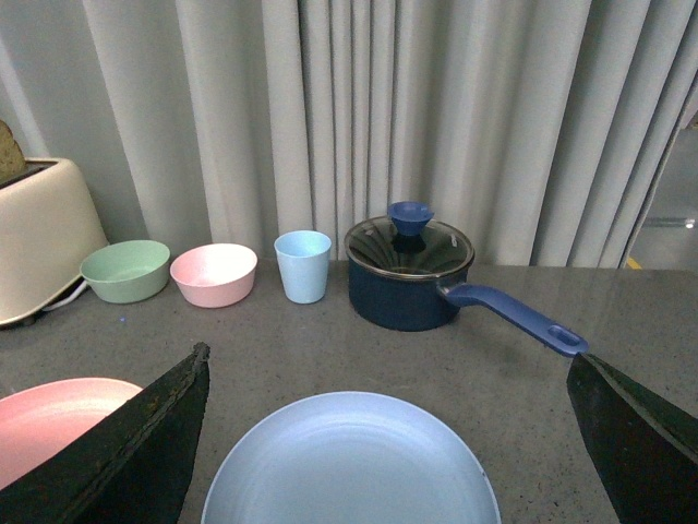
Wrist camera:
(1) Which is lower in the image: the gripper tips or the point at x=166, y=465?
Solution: the point at x=166, y=465
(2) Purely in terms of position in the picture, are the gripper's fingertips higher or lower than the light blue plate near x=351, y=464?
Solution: higher
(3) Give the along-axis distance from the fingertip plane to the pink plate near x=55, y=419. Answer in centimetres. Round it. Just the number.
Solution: 21
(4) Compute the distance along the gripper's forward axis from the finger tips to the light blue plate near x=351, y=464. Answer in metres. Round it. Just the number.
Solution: 0.17
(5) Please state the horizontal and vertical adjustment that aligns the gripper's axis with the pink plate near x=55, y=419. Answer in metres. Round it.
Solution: 0.29 to the left, 0.26 down
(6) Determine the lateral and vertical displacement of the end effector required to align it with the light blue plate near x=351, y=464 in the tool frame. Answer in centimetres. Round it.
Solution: 1 to the left, 27 down
